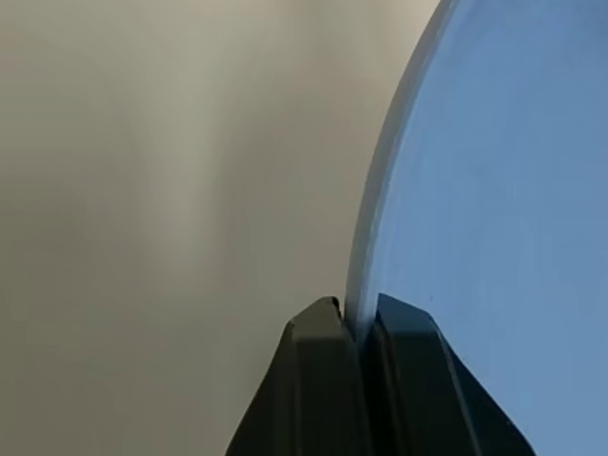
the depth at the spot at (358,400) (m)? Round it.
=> 0.07
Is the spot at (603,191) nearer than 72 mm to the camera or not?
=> No
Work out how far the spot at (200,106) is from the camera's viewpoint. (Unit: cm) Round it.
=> 21
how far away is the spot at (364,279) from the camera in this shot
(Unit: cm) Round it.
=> 8
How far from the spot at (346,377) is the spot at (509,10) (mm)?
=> 72
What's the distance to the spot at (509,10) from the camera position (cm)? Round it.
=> 11
